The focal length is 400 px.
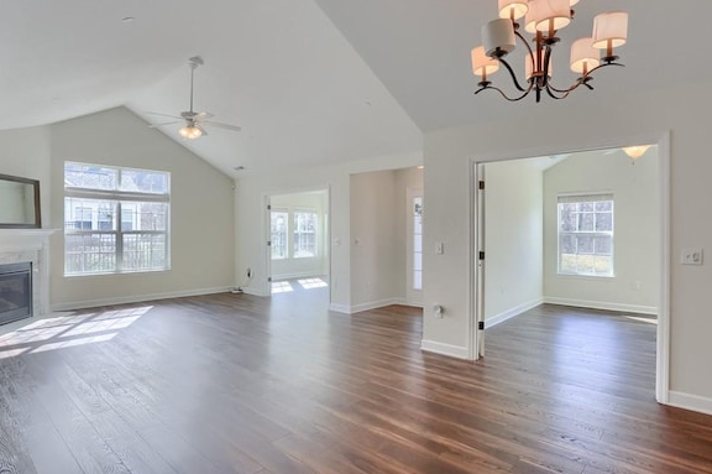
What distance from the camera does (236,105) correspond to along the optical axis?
19.3ft

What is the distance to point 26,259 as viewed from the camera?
6044 millimetres

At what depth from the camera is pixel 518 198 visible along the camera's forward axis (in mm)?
6411

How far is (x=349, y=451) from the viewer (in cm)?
241

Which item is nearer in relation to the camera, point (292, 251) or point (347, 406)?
point (347, 406)

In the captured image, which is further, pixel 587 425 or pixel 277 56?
pixel 277 56

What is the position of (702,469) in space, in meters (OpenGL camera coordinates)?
(1.93, -1.29, -2.19)

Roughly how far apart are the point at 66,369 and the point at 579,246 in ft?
25.0

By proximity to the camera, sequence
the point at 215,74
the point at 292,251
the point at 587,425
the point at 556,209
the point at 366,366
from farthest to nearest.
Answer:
the point at 292,251, the point at 556,209, the point at 215,74, the point at 366,366, the point at 587,425

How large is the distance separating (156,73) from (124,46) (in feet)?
4.89

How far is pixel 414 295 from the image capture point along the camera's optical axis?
7181 millimetres

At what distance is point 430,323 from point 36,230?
6.01m

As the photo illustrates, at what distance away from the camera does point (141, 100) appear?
669cm

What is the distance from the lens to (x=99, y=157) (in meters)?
7.04

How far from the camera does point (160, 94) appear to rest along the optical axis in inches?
245

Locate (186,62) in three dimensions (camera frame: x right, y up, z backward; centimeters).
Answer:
(-208, 214, -483)

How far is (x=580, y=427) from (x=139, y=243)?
771 centimetres

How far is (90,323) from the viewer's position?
19.0 ft

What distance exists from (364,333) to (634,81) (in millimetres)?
3882

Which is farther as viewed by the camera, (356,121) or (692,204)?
(356,121)

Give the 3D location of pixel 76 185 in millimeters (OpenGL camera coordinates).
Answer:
(-4865, 905, -6916)

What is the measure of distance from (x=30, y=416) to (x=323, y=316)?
12.7 feet

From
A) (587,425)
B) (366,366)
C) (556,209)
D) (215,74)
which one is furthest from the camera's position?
(556,209)
